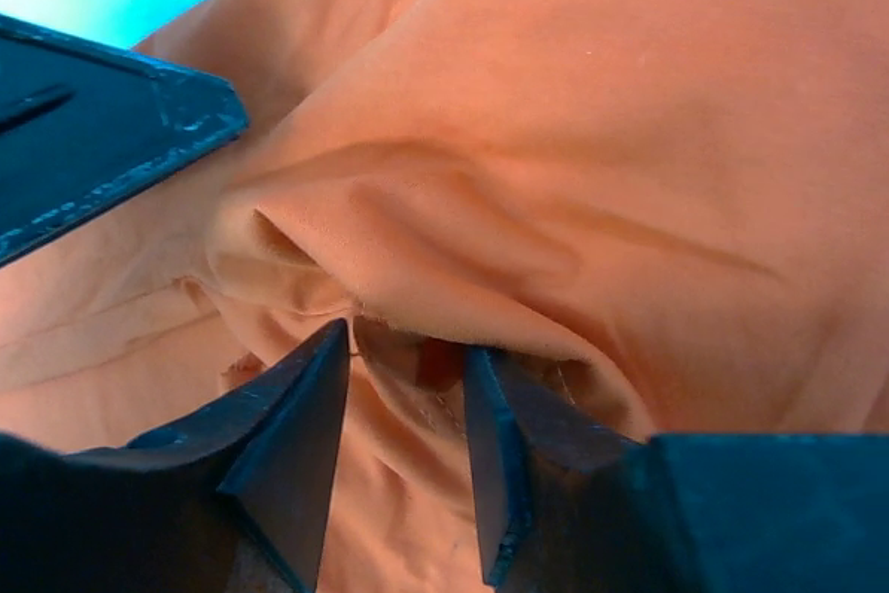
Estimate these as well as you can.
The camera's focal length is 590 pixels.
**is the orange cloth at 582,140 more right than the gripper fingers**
Yep

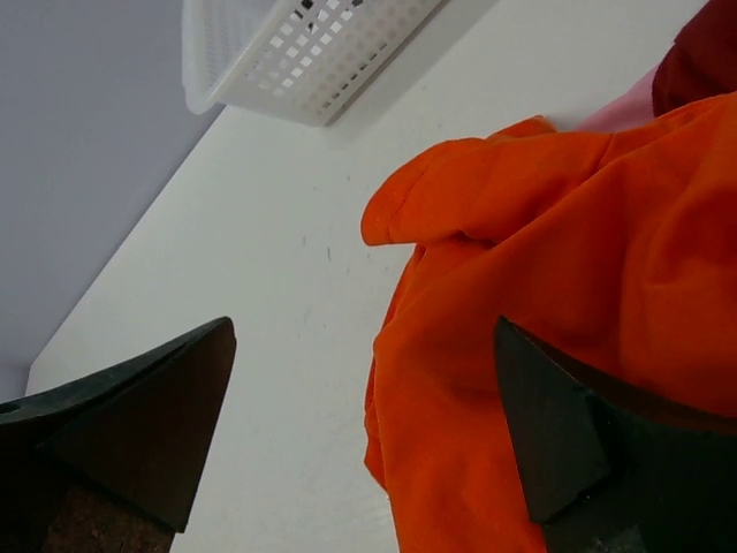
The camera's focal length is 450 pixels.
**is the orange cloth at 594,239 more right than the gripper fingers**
Yep

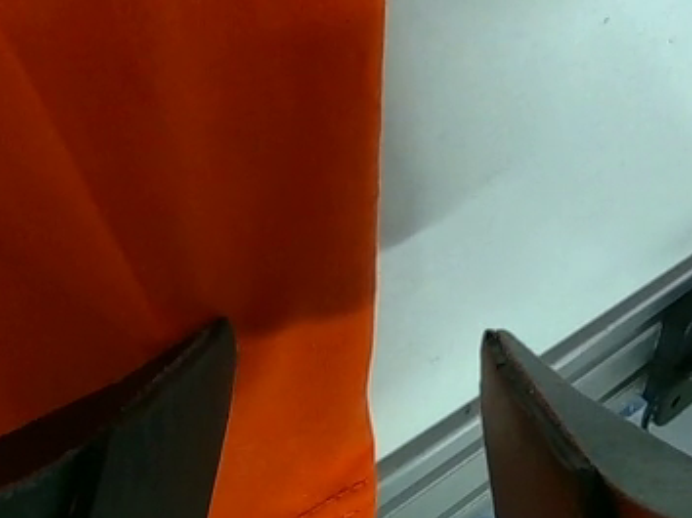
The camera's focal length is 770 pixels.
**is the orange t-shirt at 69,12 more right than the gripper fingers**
Nope

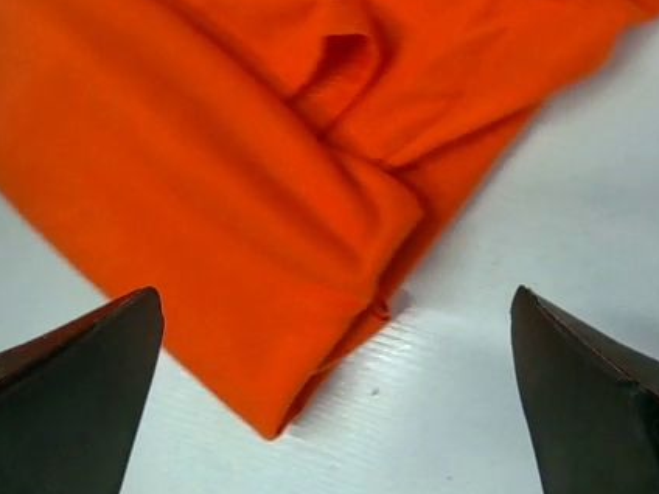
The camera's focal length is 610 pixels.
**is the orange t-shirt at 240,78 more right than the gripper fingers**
Nope

